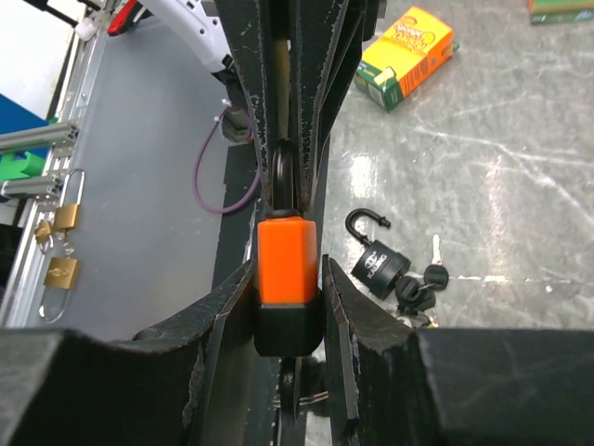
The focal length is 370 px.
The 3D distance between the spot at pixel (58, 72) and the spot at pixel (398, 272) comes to 241 centimetres.
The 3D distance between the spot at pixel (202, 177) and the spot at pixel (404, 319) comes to 37 centimetres.
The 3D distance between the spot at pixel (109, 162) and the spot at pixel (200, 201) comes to 25 centimetres.
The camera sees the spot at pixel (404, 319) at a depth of 41 centimetres.
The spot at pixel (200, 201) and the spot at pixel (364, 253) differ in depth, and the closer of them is the spot at pixel (364, 253).
